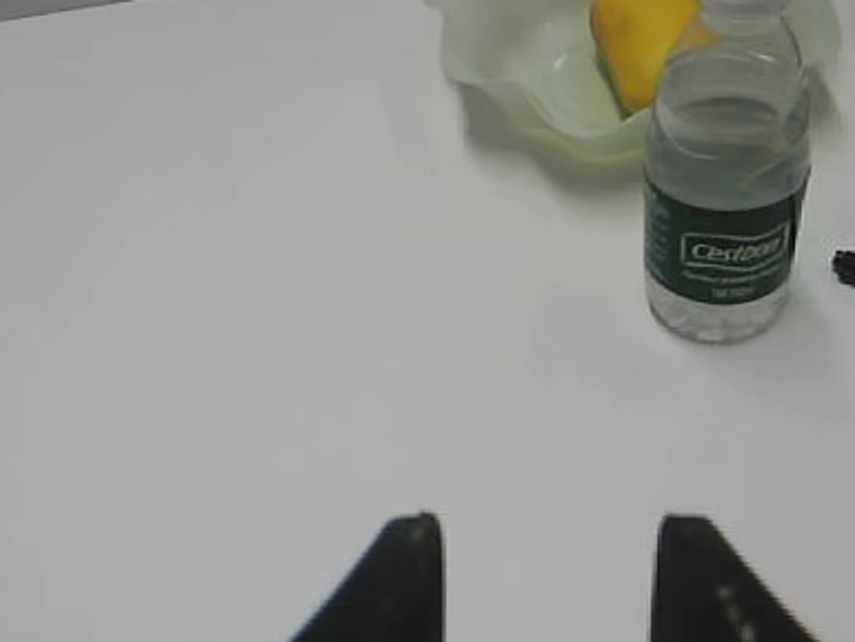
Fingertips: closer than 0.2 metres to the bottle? No
